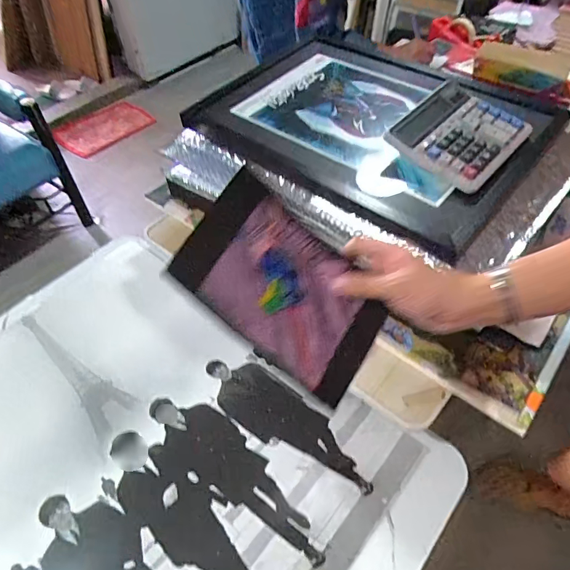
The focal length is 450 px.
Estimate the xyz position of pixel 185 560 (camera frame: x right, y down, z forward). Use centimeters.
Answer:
(-12.4, 34.5, 56.0)

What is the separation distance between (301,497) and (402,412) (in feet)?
0.584

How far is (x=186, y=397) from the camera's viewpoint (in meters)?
0.701

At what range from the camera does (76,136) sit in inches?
94.47

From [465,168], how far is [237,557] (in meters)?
0.601

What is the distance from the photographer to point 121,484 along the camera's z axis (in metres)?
0.624

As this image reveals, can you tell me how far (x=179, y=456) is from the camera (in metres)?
0.644

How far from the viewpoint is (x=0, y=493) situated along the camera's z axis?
0.666 metres

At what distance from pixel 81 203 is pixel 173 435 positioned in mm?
1589

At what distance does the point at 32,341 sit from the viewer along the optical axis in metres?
0.799

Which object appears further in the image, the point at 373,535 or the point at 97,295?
the point at 97,295

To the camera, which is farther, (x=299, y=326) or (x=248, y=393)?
(x=248, y=393)

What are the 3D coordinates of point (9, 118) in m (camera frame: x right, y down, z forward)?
(-1.035, -0.625, 1.681)

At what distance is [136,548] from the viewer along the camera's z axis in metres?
0.572

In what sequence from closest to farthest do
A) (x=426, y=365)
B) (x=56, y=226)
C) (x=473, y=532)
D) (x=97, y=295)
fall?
(x=426, y=365) → (x=97, y=295) → (x=473, y=532) → (x=56, y=226)

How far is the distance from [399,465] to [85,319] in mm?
587

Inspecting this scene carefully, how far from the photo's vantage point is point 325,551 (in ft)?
1.844

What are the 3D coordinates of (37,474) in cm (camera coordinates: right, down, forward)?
(-37.5, 28.7, 67.8)

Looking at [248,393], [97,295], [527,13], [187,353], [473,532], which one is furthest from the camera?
[527,13]

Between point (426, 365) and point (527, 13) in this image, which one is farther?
point (527, 13)

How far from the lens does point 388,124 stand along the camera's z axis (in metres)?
0.754

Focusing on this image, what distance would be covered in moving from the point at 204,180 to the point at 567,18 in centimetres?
146.5

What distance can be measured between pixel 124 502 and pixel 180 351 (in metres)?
0.248
